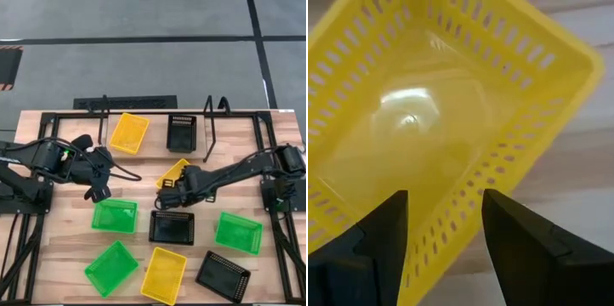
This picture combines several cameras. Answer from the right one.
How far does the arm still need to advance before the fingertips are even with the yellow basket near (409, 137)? 79 millimeters.
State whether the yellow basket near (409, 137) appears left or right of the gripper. It's left for the yellow basket near (409, 137).
